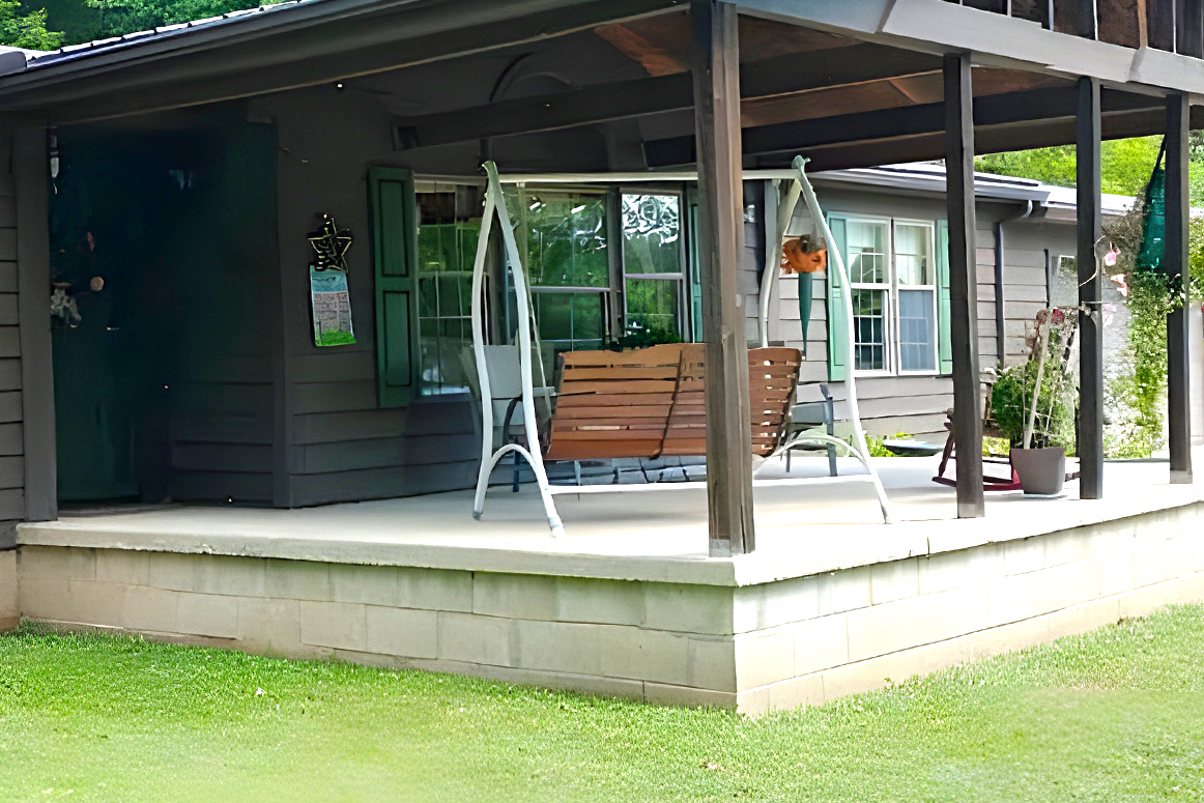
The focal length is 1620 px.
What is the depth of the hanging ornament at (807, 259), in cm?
690.2
